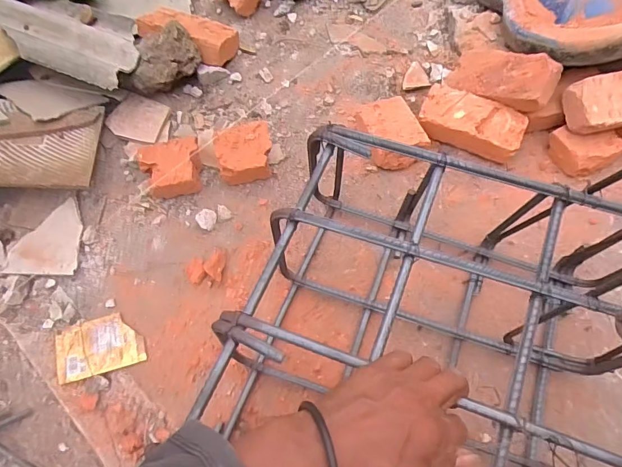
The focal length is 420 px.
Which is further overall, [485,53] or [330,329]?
[485,53]

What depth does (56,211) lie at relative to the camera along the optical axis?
61.1 centimetres

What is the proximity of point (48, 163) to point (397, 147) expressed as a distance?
19.16 inches

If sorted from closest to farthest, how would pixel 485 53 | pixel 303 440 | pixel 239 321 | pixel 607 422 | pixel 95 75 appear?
pixel 303 440
pixel 239 321
pixel 607 422
pixel 95 75
pixel 485 53

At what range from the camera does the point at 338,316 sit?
573mm

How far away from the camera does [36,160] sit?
59.5 centimetres

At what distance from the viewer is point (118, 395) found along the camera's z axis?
51.8 cm

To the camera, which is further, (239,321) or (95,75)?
(95,75)

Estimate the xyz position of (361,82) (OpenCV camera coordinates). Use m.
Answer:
(0.089, -0.264, 0.740)

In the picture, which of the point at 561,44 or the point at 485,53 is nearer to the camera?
the point at 561,44

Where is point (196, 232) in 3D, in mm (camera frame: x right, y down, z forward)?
(-165, -2, 610)

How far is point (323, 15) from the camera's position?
2.638 ft

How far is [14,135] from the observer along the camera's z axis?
1.981ft

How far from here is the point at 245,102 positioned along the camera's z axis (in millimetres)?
718

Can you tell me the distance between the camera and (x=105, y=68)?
61.9 centimetres

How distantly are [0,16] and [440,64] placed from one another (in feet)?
2.438

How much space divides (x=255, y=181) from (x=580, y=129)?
49.2 centimetres

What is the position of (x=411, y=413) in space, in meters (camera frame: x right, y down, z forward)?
(0.069, 0.123, 0.288)

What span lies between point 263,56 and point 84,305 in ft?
1.678

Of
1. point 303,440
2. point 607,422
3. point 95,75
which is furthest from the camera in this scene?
point 95,75

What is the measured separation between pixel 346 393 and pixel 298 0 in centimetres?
76.4

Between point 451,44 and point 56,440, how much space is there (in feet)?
2.773

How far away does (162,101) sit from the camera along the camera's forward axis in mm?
699
